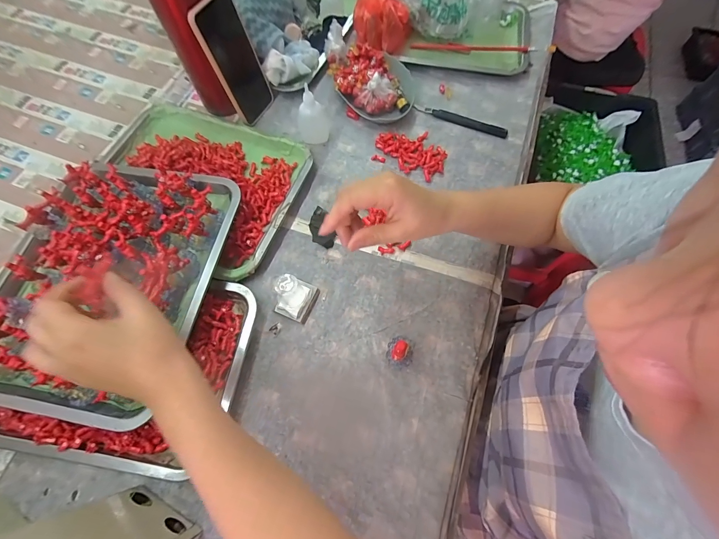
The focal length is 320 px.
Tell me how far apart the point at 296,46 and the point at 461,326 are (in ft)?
1.700

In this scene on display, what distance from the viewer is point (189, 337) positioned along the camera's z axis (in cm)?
37.3

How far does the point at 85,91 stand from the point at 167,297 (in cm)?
46.5

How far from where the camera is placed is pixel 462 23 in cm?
56.4

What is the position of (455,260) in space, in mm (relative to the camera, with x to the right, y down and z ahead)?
(130, -12, 431)

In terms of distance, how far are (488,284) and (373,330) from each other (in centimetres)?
16.4

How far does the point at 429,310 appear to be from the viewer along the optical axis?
15.90 inches

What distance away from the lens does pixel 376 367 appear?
1.242 feet

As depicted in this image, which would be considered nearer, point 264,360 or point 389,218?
point 389,218

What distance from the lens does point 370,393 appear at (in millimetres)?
367

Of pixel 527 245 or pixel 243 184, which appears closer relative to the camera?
pixel 527 245

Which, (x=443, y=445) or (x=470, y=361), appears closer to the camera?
(x=443, y=445)

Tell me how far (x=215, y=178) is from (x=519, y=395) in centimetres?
43.5

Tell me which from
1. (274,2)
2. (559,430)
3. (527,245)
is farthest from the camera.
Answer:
(274,2)

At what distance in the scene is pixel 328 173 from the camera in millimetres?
493

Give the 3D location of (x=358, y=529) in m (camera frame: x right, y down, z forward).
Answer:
(-0.001, 0.258, 0.315)

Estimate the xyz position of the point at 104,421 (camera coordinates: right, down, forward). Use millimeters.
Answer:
(-253, 151, 315)

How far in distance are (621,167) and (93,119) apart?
112.3 centimetres

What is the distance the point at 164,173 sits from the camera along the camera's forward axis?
42.4 centimetres

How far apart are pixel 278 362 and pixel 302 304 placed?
7.4 centimetres

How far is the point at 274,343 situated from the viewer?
0.389 meters

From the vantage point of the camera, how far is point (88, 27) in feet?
2.044

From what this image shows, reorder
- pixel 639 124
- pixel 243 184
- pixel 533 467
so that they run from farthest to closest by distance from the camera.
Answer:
1. pixel 639 124
2. pixel 243 184
3. pixel 533 467
